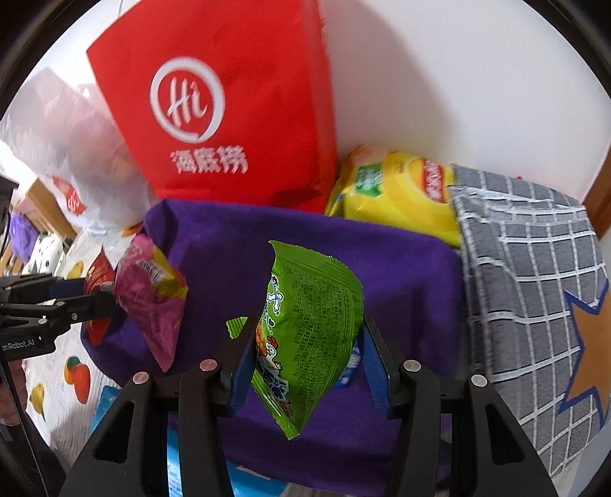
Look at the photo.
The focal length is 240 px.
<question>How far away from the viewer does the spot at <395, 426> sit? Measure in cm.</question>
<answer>Maybe 13.0 centimetres.</answer>
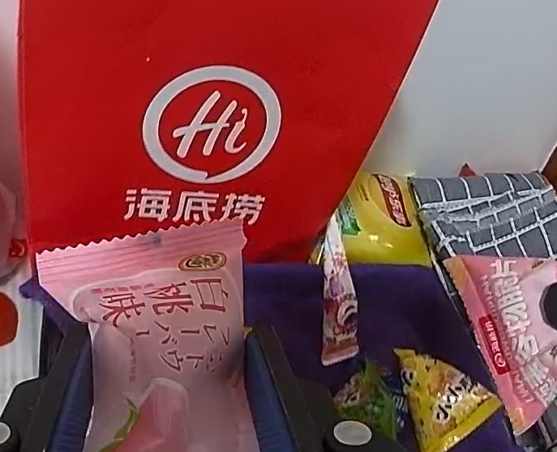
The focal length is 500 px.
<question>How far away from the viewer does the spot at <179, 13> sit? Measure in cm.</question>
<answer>Maybe 23.0 centimetres.</answer>
